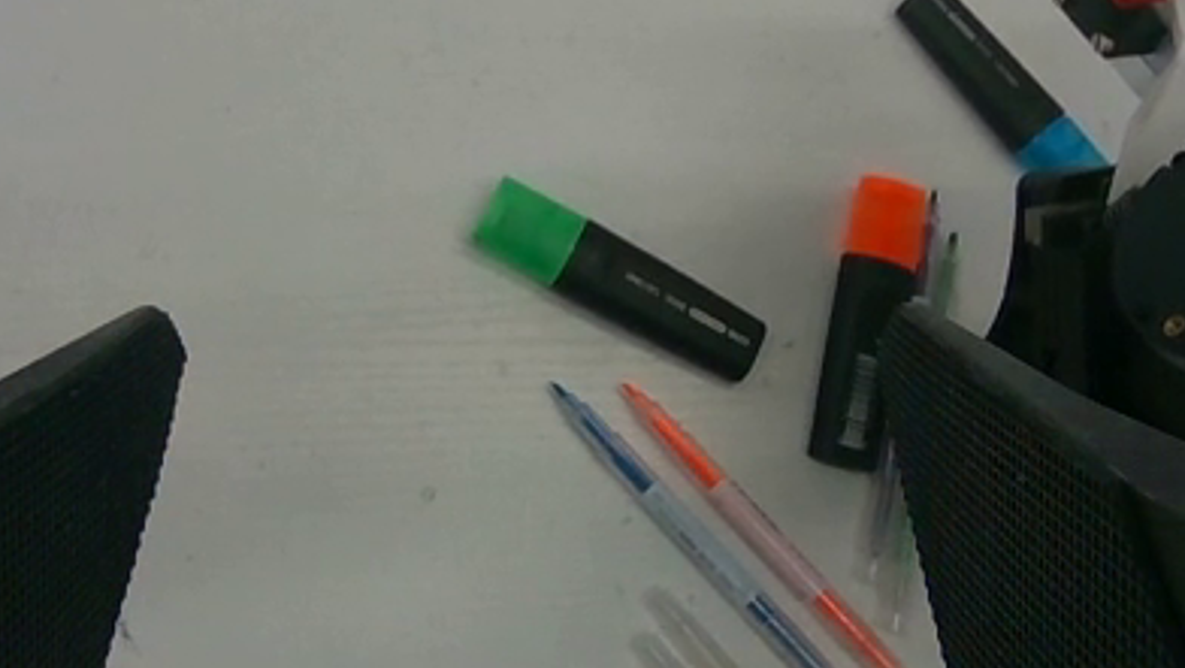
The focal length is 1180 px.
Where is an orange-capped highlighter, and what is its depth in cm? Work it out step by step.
Position in the image: (881, 258)
Opposite edges: (839, 463), (898, 182)
Span in pixels = √((898 - 839)² + (463 - 182)²) = 287 px
Actual span ≈ 10.3 cm
Depth = focal length × actual span / span in pixels = 1180 × 10.3 / 287 = 42.3 cm
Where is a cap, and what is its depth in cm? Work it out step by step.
Position in the image: (533, 234)
Opposite edges: (485, 209), (572, 252)
Span in pixels = √((572 - 485)² + (252 - 209)²) = 97 px
Actual span ≈ 3.2 cm
Depth = focal length × actual span / span in pixels = 1180 × 3.2 / 97 = 38.9 cm
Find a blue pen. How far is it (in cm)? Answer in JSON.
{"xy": [678, 524], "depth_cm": 38.0}
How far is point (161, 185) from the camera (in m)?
0.387
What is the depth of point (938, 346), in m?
0.131
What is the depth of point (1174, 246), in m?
0.215
